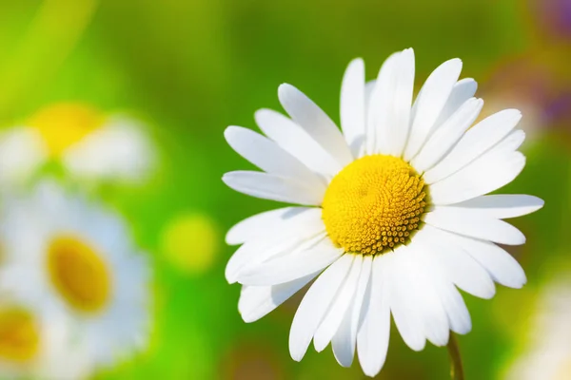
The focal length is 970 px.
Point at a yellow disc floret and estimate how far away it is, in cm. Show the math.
Pixel: (374, 204)
Edge pixels: (329, 237), (416, 173)
Size in the image = √((416 - 329)² + (237 - 173)²) = 108 px
Real size ≈ 1.5 cm
Distance from the camera = focal length · real size / size in the image = 970 · 1.5 / 108 = 13.5 cm
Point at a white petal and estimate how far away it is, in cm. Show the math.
Pixel: (375, 317)
Edge pixels: (369, 375), (383, 255)
Size in the image = √((383 - 369)² + (375 - 255)²) = 121 px
Real size ≈ 1.5 cm
Distance from the camera = focal length · real size / size in the image = 970 · 1.5 / 121 = 12.0 cm
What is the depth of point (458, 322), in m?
0.12
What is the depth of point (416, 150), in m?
0.13
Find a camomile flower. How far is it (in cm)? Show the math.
Pixel: (377, 212)
Edge pixels: (246, 320), (514, 109)
Size in the image = √((514 - 246)² + (320 - 109)²) = 341 px
Real size ≈ 4.6 cm
Distance from the camera = focal length · real size / size in the image = 970 · 4.6 / 341 = 13.1 cm
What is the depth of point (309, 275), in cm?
13.1
